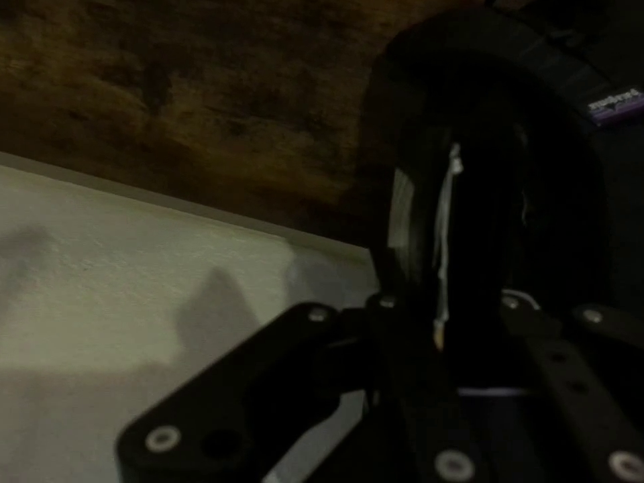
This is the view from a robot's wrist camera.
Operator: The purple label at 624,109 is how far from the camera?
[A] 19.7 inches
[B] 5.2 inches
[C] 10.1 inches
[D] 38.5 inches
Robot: [C] 10.1 inches
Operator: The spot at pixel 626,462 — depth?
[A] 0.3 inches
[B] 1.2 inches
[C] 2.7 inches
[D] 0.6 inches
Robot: [C] 2.7 inches
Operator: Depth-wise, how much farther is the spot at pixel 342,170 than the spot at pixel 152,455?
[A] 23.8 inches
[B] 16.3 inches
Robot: [B] 16.3 inches
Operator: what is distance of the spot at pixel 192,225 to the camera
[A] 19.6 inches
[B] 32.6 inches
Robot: [A] 19.6 inches
